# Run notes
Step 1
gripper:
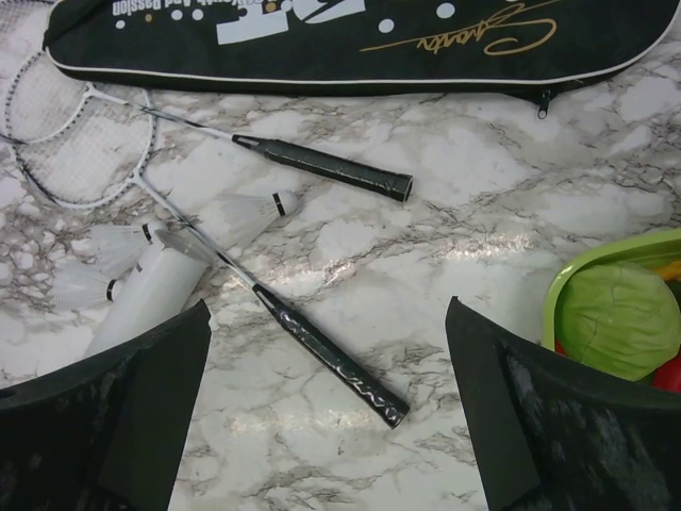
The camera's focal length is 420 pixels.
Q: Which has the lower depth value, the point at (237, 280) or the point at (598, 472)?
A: The point at (598, 472), it seems.
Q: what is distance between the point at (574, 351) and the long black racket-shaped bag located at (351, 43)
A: About 376 mm, straight-line.
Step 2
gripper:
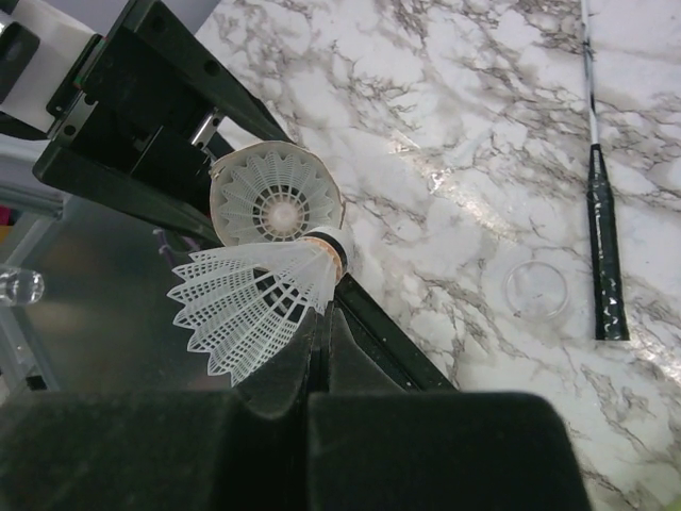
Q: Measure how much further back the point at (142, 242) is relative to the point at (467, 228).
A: The point at (142, 242) is farther by 193 mm.
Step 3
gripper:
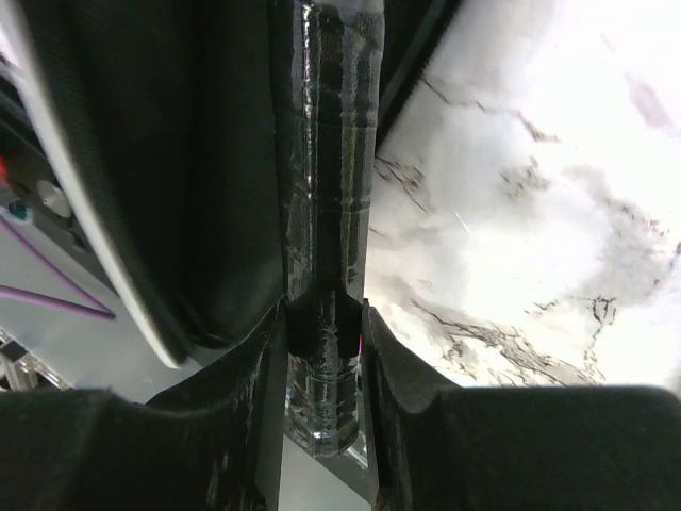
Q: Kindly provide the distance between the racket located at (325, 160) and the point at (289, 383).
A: Approximately 82 mm.
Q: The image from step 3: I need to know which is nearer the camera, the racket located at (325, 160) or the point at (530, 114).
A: The racket located at (325, 160) is nearer the lens.
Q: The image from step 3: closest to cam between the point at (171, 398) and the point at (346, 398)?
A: I'd say the point at (171, 398).
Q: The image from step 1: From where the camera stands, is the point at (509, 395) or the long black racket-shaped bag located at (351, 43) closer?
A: The point at (509, 395), I think.
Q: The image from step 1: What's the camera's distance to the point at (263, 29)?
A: Depth: 476 mm.
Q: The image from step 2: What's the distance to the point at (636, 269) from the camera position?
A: The camera is 427 mm from the point at (636, 269).
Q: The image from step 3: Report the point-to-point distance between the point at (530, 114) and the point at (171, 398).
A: I'd say 132 mm.
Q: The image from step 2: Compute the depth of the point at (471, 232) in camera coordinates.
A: The point at (471, 232) sits about 496 mm away.
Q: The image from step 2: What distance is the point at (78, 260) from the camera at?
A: I'd say 746 mm.
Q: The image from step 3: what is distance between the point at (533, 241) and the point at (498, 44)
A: Best guess: 72 mm.
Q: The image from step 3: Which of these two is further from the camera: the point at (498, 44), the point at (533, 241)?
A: The point at (533, 241) is further away.
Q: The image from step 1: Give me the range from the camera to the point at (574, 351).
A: The depth is 339 mm.
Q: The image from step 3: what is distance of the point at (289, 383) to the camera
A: 148 mm.
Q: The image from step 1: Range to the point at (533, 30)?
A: Maybe 404 mm.
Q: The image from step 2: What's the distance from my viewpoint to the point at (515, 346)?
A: The point at (515, 346) sits about 461 mm away.
